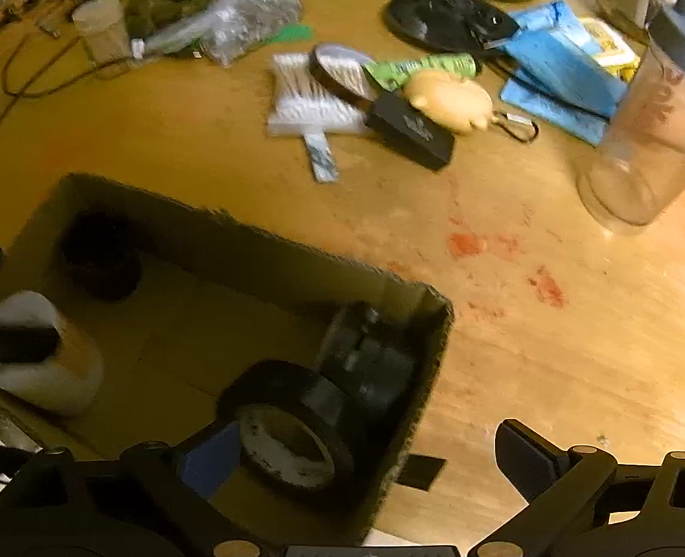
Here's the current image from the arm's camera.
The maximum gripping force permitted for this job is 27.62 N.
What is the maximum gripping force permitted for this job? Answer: The maximum permitted gripping force is 27.62 N.
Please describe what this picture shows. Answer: A gripper is positioned over a wooden tabletop beside an open cardboard box holding rolls of black tape and other items, with a clear bottle, packets and assorted small objects lying nearby.
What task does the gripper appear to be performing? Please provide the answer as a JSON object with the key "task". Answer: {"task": "placing items into or picking items from an open box on a table"}
Need depth of the yellow pig-shaped toy at column 451, row 98 from the camera. Use meters. Roughly is fine. Answer: It's about 0.30 meters away.
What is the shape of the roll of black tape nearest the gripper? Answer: Ring-shaped, with a hollow centre
Using depth, how far is the spot at column 584, row 328 from the yellow pig-shaped toy at column 451, row 98 (meters)? Roughly is fine. Answer: They're about 0.19 meters apart.
If you measured straight from the point at column 177, row 140 to the point at column 274, row 374 with a ruler, what would you get (meters)? Roughly is fine. Answer: That's roughly 0.24 meters.
